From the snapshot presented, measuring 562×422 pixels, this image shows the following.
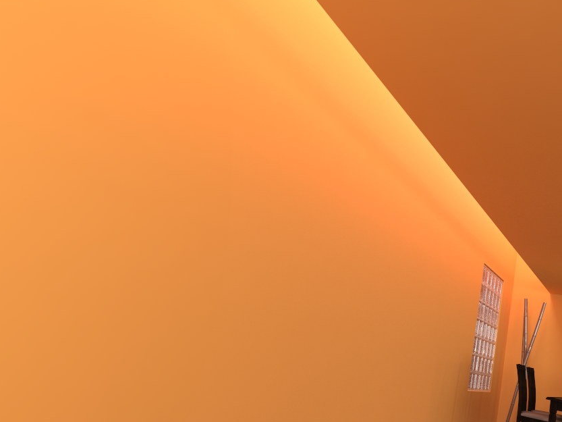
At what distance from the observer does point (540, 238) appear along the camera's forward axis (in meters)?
4.43

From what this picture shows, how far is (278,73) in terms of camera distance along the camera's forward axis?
8.21ft

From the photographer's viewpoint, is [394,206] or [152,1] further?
[394,206]

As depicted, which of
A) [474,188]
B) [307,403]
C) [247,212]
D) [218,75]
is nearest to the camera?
[218,75]

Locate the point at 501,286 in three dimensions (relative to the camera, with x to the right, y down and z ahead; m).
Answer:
(2.51, 0.86, 6.76)

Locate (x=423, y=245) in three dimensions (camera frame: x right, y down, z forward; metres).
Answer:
(1.01, 0.25, 4.25)

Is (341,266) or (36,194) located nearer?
(36,194)

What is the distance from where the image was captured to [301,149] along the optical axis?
270 cm

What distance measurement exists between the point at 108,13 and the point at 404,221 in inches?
102

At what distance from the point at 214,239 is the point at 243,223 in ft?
0.62

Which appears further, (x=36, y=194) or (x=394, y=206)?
(x=394, y=206)

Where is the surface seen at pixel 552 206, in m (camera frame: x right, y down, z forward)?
(1.63, -0.02, 3.58)

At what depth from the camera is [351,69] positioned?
3.09 m

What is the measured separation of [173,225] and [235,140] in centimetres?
46

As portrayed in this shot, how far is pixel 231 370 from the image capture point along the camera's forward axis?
2.34 m

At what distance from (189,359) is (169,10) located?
46.6 inches

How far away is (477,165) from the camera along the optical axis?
10.2 ft

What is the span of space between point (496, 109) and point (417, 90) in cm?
34

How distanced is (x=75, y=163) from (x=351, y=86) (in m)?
1.79

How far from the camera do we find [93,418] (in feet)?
5.78

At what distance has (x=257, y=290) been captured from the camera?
2.46 metres

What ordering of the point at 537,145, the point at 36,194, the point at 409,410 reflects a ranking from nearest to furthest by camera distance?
1. the point at 36,194
2. the point at 537,145
3. the point at 409,410

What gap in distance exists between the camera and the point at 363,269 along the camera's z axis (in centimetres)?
337
